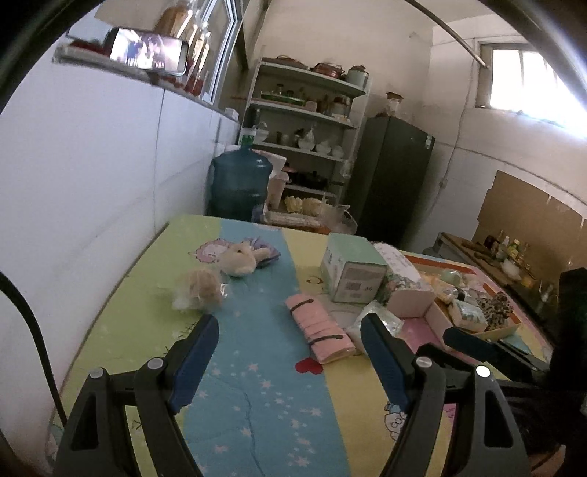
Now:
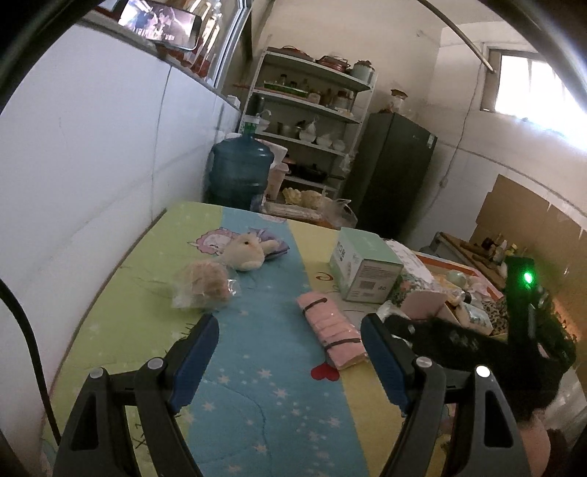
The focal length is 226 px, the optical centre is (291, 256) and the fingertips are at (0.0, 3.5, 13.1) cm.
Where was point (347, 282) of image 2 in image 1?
[334, 284]
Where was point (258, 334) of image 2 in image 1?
[248, 332]
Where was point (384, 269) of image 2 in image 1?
[369, 271]
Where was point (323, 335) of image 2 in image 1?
[308, 332]
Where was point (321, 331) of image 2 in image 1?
[306, 328]
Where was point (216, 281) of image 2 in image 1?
[210, 285]
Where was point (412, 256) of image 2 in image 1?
[400, 257]
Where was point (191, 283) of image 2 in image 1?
[189, 288]
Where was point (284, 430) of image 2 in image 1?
[267, 417]
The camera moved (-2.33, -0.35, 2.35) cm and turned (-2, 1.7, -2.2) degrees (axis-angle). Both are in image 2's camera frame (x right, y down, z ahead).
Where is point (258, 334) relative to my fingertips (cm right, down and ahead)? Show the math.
In image 1: (248, 332)
Lens distortion: small
With the camera's turn undone = (248, 332) rotated by (2, -1.7, 2.2) degrees = (239, 322)
Parallax in x = 239 - 258 = -19 px
Pixels from centre = 239 - 291 = -52 px
Depth = (focal length × move right - pixels from centre × move ahead) / parallax = (226 × (-2.33) - (-52) × 2.35) / (-19) = (-526.58 - (-122.2)) / (-19) = -404.38 / (-19) = 21.3 cm
Right of the camera ≈ -3.3 cm
Down from the camera ≈ 7.7 cm
From the fingertips = (right, down, depth) - fingertips = (-3.3, 7.7, 21.3) - (0.0, 3.5, 13.1) = (-3.3, 4.2, 8.2) cm
Between the fingers? no
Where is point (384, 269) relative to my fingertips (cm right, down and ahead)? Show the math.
In image 1: (369, 271)
Lens distortion: too large to triangulate
Depth by eye ≈ 25.9 cm
Right of the camera ≈ 11.3 cm
Down from the camera ≈ 1.6 cm
From the fingertips = (right, down, depth) - fingertips = (11.3, 1.6, 25.9) - (0.0, 3.5, 13.1) = (11.3, -1.9, 12.8) cm
Between the fingers? no
